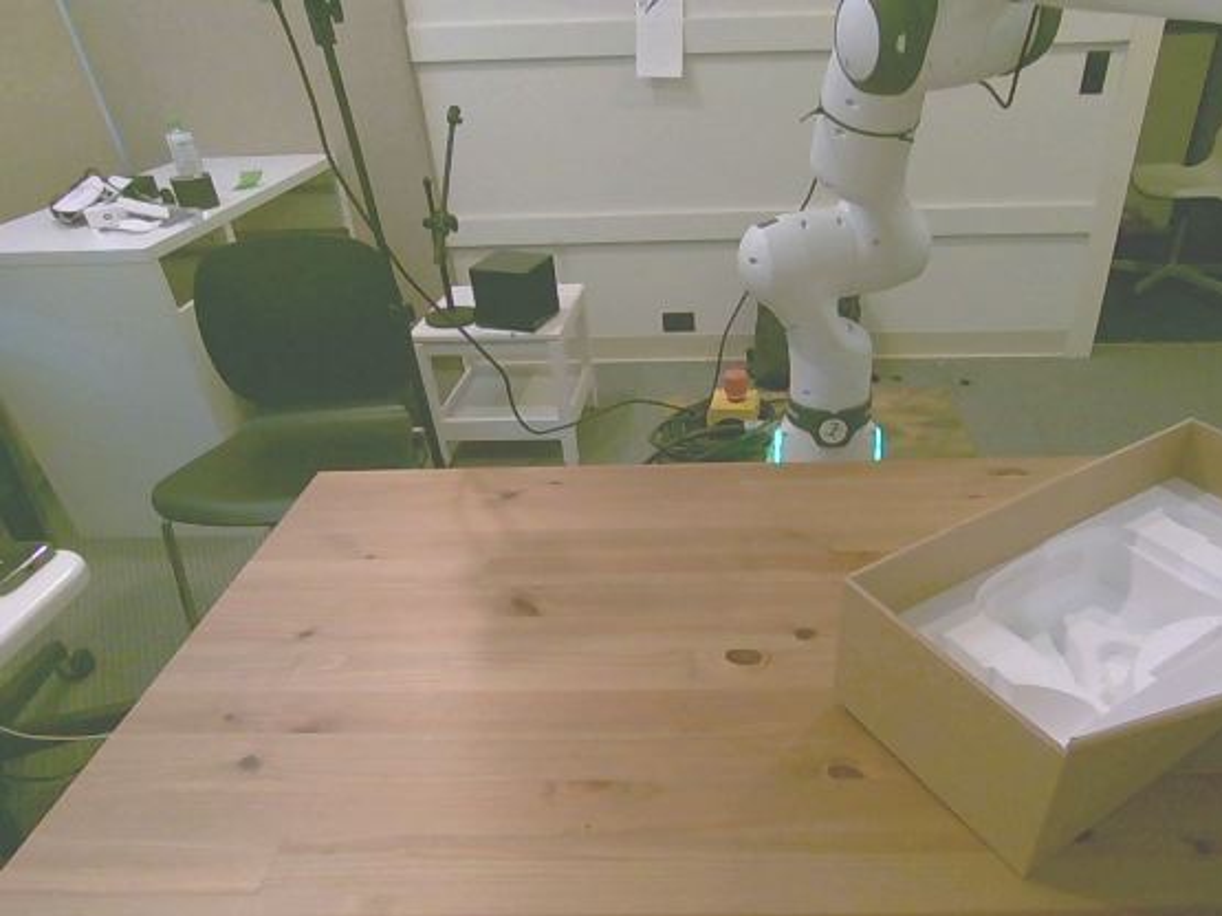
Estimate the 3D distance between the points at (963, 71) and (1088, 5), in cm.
14.6
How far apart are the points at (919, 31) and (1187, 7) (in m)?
0.202
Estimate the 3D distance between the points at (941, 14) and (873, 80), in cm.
7.3
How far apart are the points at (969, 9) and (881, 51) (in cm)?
7.8
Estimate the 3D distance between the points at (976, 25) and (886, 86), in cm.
8.6
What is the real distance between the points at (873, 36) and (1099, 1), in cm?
18.5
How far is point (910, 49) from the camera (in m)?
0.738
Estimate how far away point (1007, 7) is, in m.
0.741
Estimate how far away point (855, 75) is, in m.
0.788
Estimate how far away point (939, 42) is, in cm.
74.3
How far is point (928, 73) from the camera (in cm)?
76.7
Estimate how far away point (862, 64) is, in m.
0.768
